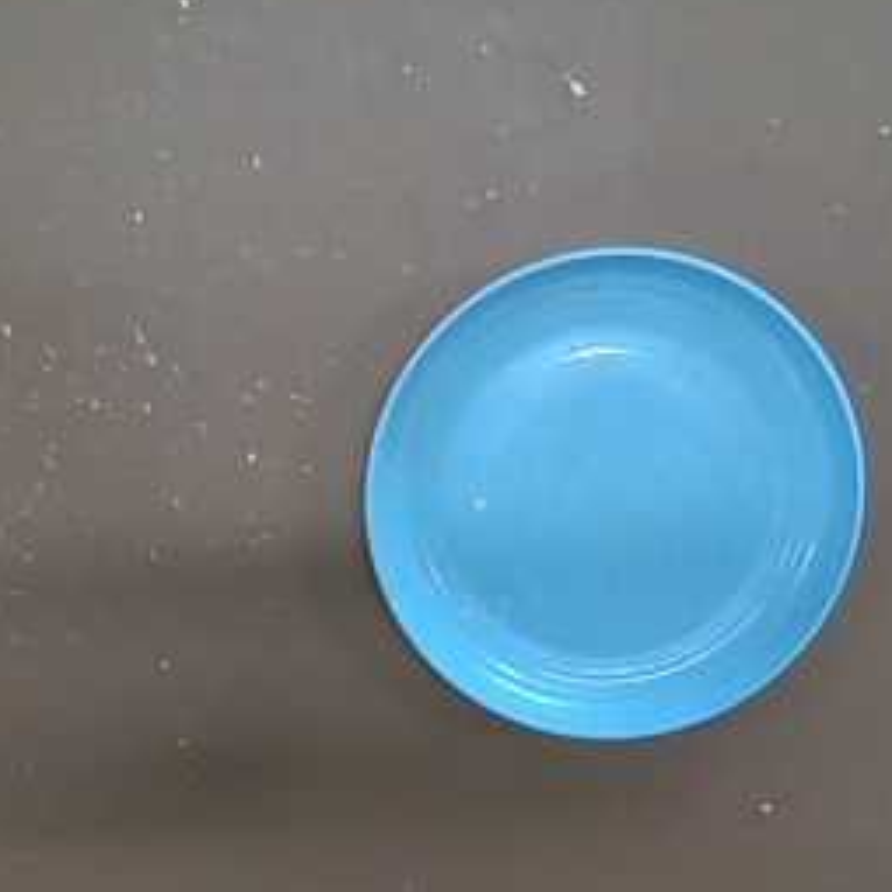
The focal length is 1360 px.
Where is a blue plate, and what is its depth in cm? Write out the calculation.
Position in the image: (620, 452)
Edges: (369, 493), (862, 493)
Apparent size = 862 − 369 = 493 px
Physical size ≈ 19.6 cm
Distance = focal length × physical size / apparent size = 1360 × 19.6 / 493 = 54.1 cm
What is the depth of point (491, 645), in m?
0.564
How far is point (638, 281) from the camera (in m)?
0.525
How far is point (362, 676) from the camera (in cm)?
58.0
